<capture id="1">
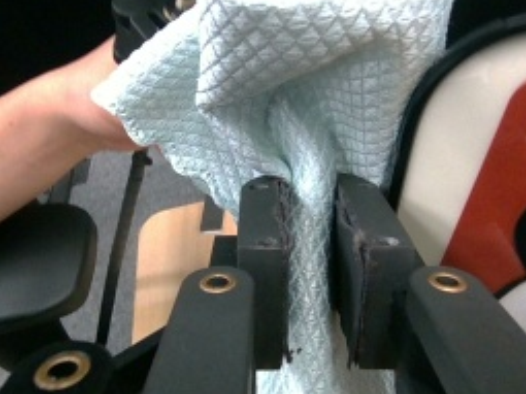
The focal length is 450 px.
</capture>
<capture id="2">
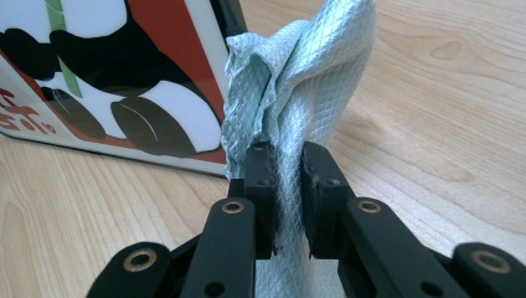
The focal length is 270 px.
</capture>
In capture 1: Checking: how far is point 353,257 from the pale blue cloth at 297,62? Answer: That's roughly 3.5 cm.
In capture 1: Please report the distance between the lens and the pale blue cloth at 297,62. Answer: Roughly 7.8 cm from the viewpoint.
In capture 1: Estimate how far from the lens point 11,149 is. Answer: It's 25.6 cm away.
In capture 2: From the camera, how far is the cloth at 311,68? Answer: That's 8.8 cm.
